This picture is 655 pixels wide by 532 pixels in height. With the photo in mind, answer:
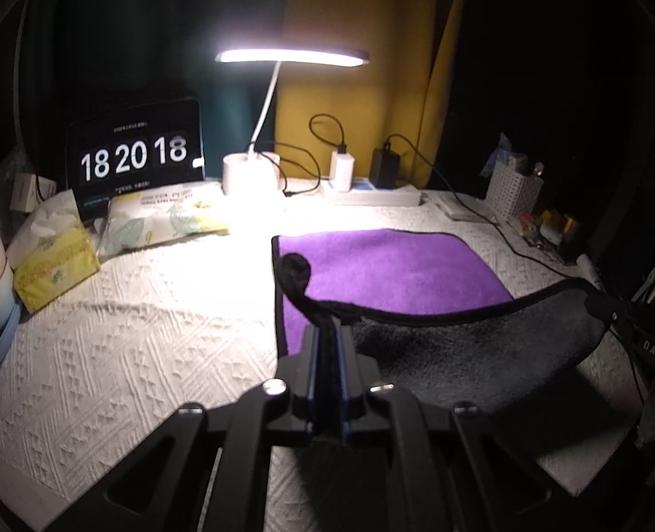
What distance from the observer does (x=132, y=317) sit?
0.22 metres

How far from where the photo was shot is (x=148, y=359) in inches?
7.40

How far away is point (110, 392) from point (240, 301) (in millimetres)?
157

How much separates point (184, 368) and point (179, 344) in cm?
2.5

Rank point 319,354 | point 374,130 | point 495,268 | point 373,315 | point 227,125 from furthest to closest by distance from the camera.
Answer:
point 374,130 → point 227,125 → point 495,268 → point 373,315 → point 319,354

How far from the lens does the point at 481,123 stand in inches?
18.63

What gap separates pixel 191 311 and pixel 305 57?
10.97 inches

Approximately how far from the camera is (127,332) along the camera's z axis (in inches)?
7.94

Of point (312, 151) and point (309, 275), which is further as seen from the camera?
point (312, 151)

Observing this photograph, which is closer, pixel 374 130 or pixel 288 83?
pixel 288 83

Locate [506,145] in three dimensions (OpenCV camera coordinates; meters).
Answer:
(0.403, -0.272, 0.472)

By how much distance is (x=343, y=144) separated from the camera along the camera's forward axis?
41.9cm

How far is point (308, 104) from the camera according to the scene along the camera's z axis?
40.9 cm

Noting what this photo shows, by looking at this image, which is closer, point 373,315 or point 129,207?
point 373,315

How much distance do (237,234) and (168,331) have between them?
166 mm

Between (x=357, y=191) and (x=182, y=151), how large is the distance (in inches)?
11.92

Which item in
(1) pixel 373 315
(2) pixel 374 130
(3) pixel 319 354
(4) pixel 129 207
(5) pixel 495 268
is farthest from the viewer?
(2) pixel 374 130

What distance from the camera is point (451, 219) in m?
0.47

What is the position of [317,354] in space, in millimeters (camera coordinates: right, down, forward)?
(-4, 34, 101)

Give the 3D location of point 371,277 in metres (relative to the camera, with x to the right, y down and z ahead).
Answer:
(0.049, 0.013, 0.306)

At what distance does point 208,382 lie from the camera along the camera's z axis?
0.19 metres

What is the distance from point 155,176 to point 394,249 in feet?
1.25

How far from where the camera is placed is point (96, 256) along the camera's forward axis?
23.9cm
